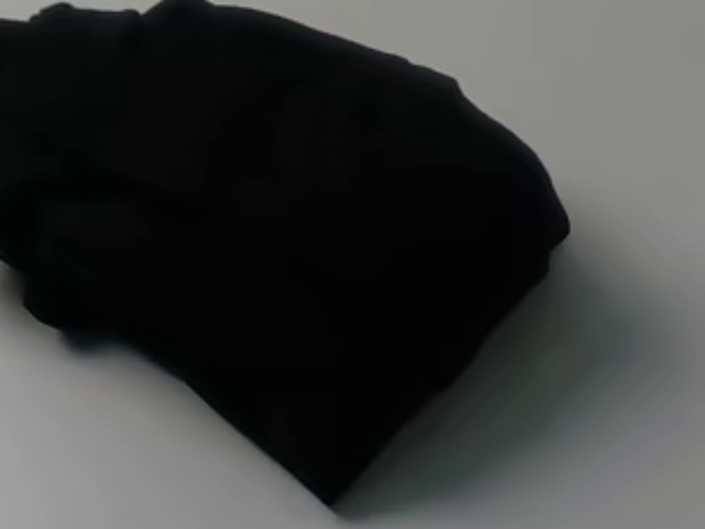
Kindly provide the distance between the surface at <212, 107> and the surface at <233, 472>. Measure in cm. 12.5 centimetres.
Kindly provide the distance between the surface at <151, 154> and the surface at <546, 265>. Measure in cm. 14.2 centimetres.
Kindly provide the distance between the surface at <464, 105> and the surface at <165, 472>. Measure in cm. 16.1 centimetres.
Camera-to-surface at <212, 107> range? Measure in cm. 48.4 centimetres.
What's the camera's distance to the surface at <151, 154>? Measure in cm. 47.9 centimetres.
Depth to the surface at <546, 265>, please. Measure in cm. 49.4 centimetres.
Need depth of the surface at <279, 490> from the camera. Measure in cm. 44.7 centimetres.
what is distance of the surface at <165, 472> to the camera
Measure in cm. 45.6 centimetres.
